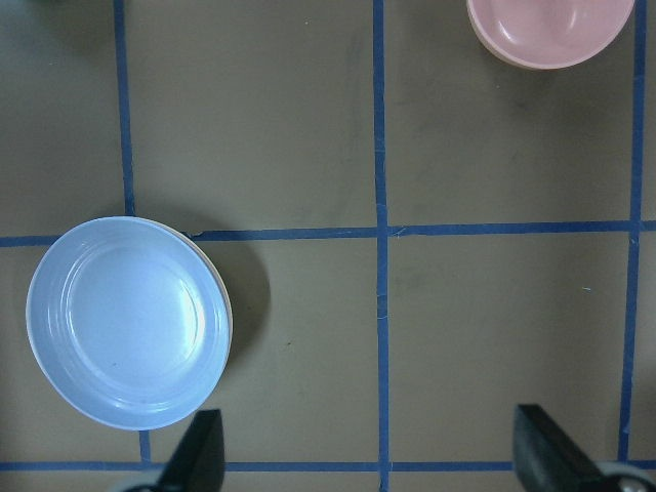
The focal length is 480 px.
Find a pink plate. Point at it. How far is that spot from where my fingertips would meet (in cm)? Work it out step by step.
Where the fingertips would meet: at (365, 417), depth ~ 16.0 cm
Pink plate: at (529, 33), depth ~ 43.2 cm
Ahead = object depth - fingertip depth = 43.2 - 16.0 = 27.2 cm
Right of the fingertips ~ 16.9 cm
Down from the fingertips ~ -25.1 cm
Straight-line distance = sqrt(ahead**2 + right**2 + down**2) = sqrt(27.2**2 + 16.9**2 + (-25.1)**2) = 40.7 cm
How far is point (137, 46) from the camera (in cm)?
45.5
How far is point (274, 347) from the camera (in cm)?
47.9
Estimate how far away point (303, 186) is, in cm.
46.2
